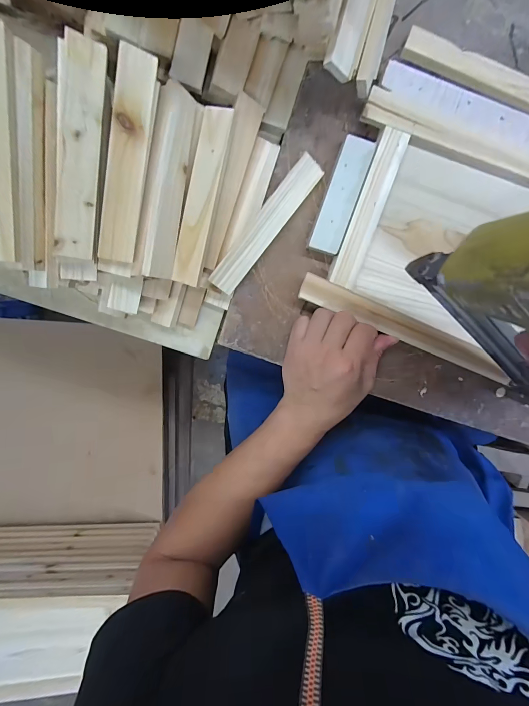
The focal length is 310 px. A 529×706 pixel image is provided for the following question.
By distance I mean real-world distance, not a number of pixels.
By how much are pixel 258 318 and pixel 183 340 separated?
9.0 centimetres

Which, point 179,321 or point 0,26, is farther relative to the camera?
point 179,321

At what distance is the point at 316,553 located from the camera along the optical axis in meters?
0.228

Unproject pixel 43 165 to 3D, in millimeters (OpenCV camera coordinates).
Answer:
(-173, -146, 243)

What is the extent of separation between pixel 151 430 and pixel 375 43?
70.2 centimetres

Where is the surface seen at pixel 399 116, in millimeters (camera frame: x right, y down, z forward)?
(129, -226, 297)

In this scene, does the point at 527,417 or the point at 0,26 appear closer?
the point at 0,26

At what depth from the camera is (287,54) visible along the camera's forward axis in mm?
293

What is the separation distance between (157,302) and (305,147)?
220 mm

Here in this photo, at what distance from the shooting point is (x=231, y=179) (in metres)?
0.297

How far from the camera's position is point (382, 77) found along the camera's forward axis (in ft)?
0.967

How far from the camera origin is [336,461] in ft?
1.194

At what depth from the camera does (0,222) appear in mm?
233

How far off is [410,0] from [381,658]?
1.902 feet

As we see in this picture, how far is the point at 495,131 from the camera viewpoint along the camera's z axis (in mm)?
311

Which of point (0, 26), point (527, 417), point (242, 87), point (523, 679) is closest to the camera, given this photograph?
point (523, 679)

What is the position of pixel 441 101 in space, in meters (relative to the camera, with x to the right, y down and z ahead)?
(0.171, -0.243, 0.301)

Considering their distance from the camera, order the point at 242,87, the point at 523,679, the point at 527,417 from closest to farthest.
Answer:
1. the point at 523,679
2. the point at 242,87
3. the point at 527,417

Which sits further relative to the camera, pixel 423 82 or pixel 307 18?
pixel 423 82

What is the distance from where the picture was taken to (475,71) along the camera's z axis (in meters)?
0.296

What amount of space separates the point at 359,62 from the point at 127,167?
0.218m

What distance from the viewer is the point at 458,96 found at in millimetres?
302

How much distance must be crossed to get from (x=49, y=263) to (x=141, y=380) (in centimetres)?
45.0
